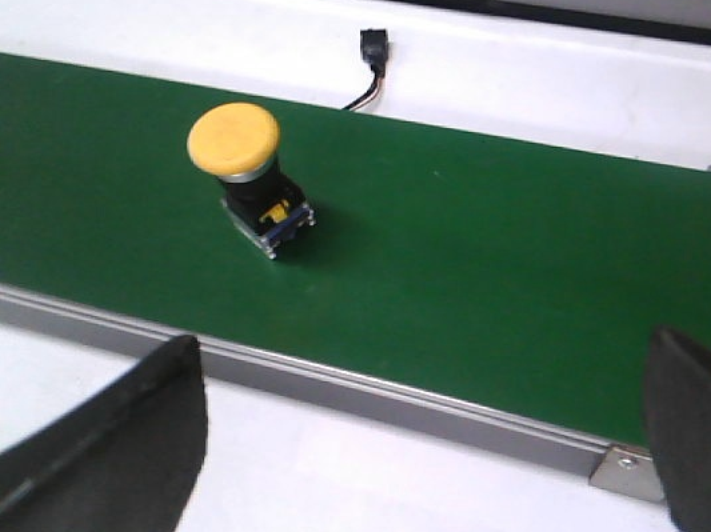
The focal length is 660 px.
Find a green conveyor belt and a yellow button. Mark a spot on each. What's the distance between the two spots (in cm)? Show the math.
Green conveyor belt: at (500, 274), depth: about 31.4 cm
Yellow button: at (234, 138), depth: about 25.8 cm
Gap in the image plane: about 12.6 cm
Depth gap = 31.4 - 25.8 = 5.6 cm
Straight-line distance = sqrt(gap in the image plane^2 + depth gap^2) = sqrt(12.6^2 + 5.6^2) = 13.8 cm
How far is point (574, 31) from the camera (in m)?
0.502
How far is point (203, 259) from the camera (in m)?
0.327
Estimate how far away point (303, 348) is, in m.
0.298
